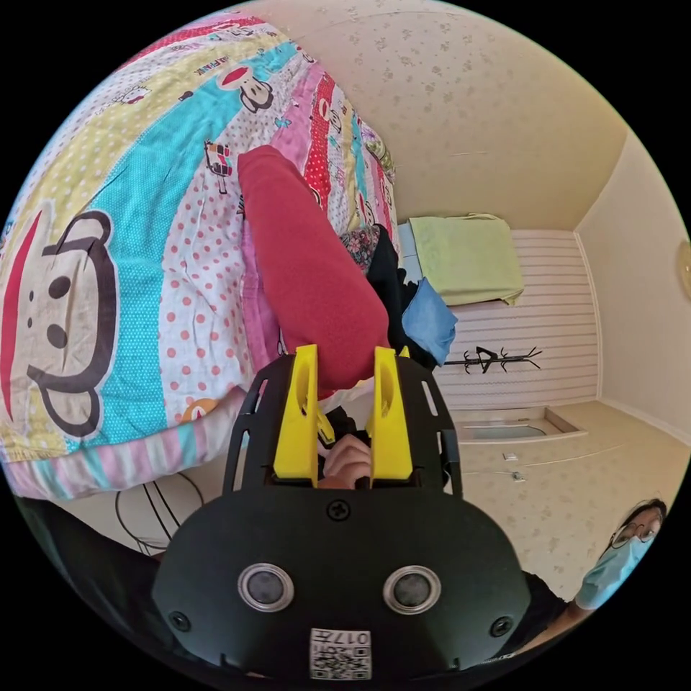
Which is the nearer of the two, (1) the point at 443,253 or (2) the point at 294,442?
(2) the point at 294,442

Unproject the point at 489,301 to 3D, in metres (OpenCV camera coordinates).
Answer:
(1.708, -0.614, 2.052)

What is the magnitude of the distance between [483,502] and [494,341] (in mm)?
1926

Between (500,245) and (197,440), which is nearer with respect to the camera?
(197,440)

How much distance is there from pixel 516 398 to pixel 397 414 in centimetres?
288.2

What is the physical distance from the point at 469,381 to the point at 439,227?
73.91 inches

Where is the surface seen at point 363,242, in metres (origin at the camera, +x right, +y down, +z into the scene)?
(0.042, -0.297, 0.503)

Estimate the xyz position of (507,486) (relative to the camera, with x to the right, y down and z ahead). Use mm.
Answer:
(930, 771, 803)

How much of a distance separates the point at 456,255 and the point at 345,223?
1.835 m

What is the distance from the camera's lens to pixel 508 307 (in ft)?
6.366

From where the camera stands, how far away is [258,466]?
0.201 ft

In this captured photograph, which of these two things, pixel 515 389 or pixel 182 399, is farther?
pixel 515 389

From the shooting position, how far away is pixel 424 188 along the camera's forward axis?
146.7 centimetres

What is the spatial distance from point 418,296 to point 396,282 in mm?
252

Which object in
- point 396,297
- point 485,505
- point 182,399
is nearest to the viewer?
point 182,399

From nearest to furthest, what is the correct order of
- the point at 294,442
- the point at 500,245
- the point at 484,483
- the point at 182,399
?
the point at 294,442 < the point at 182,399 < the point at 484,483 < the point at 500,245

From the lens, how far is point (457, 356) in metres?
2.325

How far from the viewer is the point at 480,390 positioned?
2241 millimetres

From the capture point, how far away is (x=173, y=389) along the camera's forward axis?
6.22 inches

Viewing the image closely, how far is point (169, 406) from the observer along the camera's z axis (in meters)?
0.153

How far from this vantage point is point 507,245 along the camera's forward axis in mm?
1635

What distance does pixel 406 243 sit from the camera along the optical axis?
1997 mm

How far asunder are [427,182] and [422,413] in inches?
84.98
